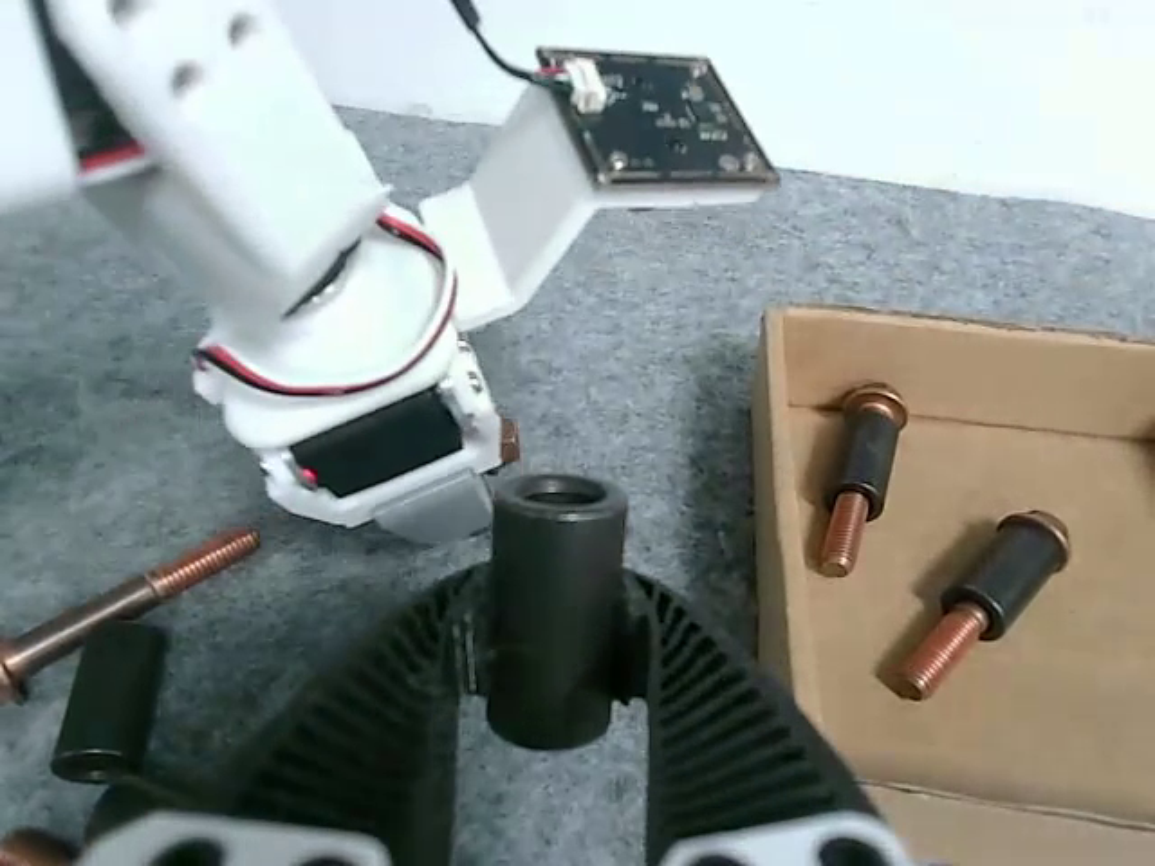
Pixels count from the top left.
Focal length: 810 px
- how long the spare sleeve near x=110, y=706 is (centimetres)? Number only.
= 3.8
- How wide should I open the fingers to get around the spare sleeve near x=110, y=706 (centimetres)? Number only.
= 1.9
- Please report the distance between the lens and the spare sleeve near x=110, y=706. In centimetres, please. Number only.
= 18.7
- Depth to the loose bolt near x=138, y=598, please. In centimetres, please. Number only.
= 21.3
